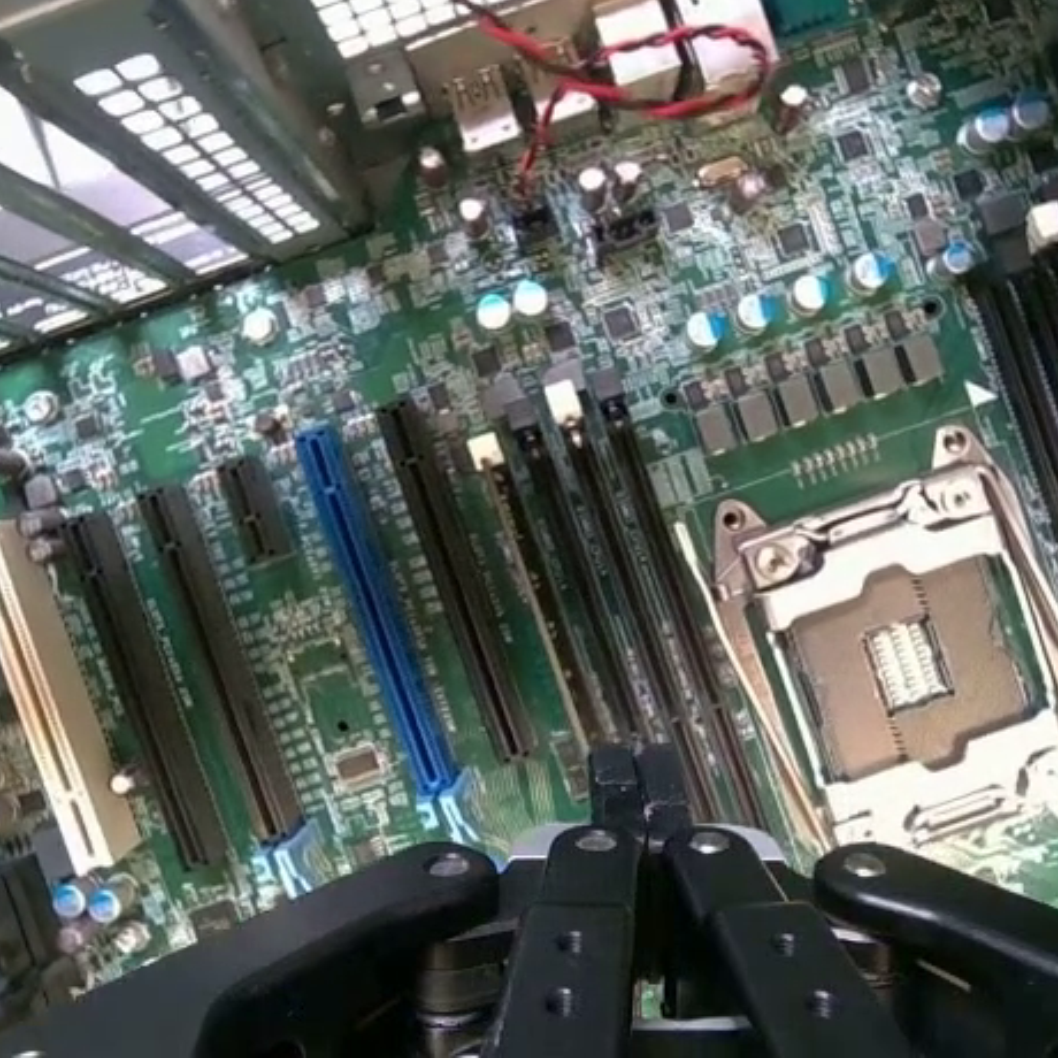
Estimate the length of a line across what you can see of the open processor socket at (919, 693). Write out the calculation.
True span ≈ 8.3 cm
Edges: (855, 502), (965, 829)
Span in pixels = sqrt((965 - 855)^2 + (829 - 502)^2) = 345 px
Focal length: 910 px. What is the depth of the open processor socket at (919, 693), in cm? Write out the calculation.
Distance = focal length * true span / span in pixels = 910 * 8.3 / 345 = 21.9 cm
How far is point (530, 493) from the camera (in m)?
0.219
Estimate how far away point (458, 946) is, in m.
0.098
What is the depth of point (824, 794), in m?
0.216
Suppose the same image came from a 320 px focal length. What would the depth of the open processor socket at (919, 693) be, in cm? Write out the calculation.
Distance = focal length * true span / span in pixels = 320 * 8.3 / 345 = 7.7 cm
